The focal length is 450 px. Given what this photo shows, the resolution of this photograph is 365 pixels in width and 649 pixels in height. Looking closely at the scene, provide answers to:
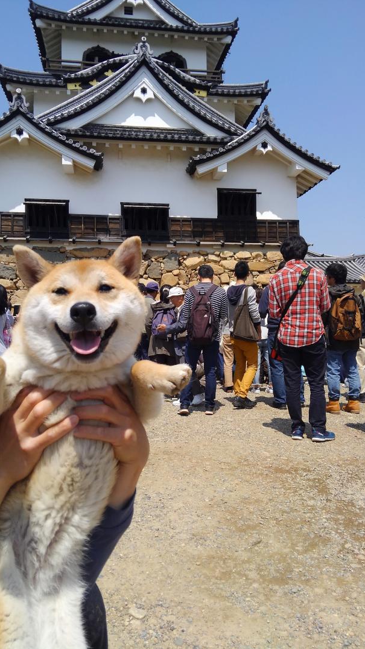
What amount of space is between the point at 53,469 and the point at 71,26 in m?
23.8

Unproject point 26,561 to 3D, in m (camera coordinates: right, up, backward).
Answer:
(-0.59, -0.89, -1.69)

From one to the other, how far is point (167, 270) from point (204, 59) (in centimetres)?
1317

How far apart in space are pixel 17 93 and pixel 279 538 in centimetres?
1558

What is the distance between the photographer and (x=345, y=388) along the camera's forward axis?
10.0 meters

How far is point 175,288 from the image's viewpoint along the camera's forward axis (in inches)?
332

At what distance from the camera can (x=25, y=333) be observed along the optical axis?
193 cm

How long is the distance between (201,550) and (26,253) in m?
2.66

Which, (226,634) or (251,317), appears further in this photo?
(251,317)

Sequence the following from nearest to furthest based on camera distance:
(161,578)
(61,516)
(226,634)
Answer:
1. (61,516)
2. (226,634)
3. (161,578)

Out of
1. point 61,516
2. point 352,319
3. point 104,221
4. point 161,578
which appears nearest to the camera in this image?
point 61,516

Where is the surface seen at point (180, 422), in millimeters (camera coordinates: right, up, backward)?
(-28, -1532, -6992)

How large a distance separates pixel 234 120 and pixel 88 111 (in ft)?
31.0

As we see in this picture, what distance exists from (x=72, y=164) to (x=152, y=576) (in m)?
13.7

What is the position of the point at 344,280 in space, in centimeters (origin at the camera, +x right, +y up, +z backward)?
(264, 71, -727)

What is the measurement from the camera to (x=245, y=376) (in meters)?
7.80

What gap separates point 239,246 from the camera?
15602 mm

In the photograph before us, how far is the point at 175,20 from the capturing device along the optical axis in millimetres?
22110

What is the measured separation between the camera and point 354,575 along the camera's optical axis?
124 inches

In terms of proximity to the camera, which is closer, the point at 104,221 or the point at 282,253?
the point at 282,253

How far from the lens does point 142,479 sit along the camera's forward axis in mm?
4844

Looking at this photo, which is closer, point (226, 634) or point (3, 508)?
point (3, 508)

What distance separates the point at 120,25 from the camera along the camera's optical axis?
67.7 feet
